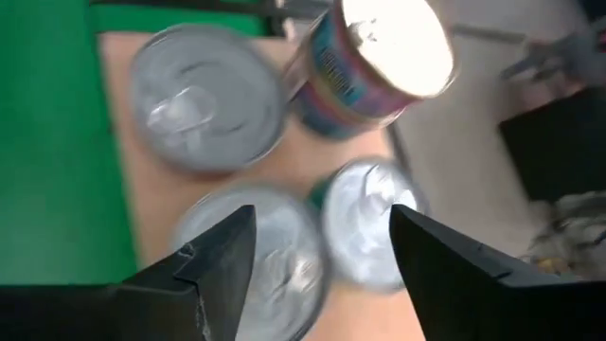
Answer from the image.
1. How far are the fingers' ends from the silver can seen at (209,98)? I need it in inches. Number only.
4.0
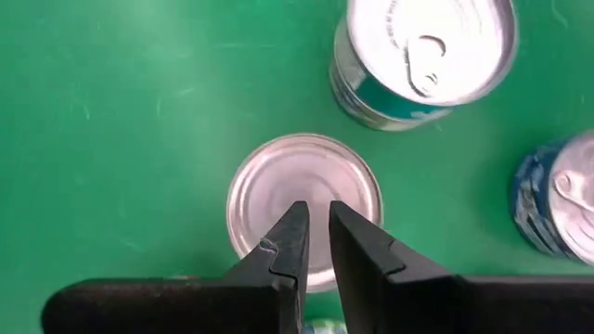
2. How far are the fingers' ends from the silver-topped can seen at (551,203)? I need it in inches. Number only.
6.2
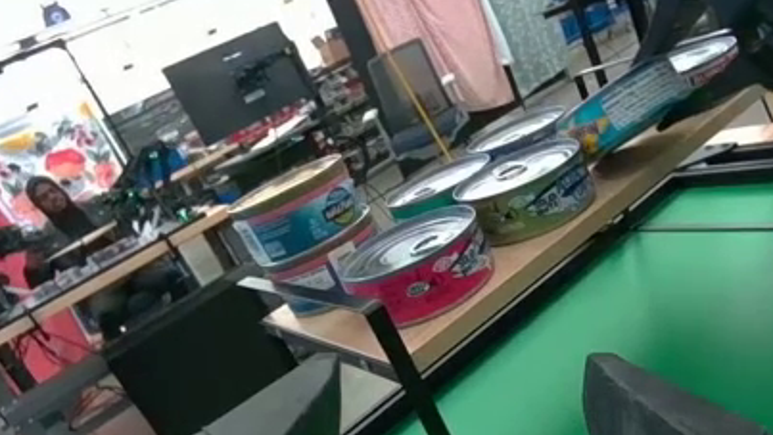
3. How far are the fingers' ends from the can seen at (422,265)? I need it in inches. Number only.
8.2
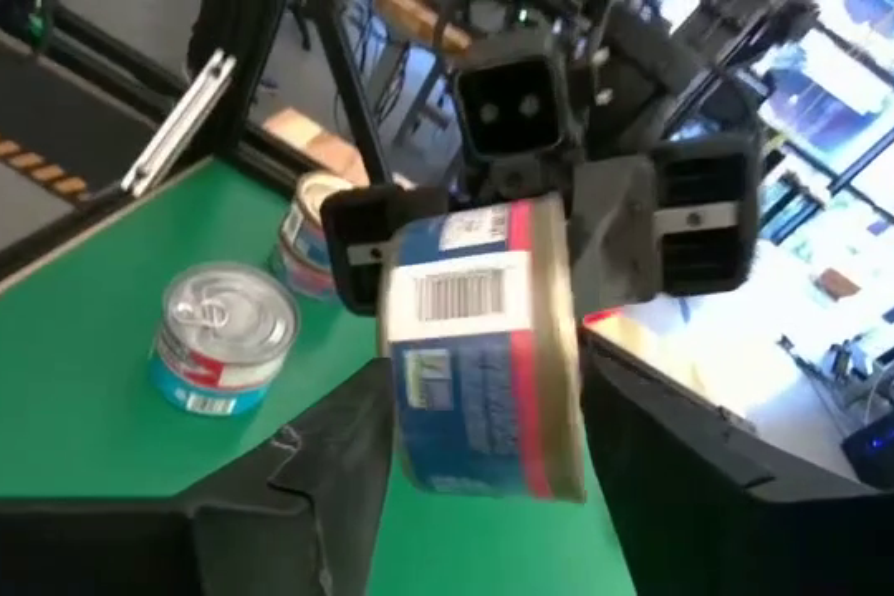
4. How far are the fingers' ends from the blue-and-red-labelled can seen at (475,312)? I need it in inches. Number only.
0.7
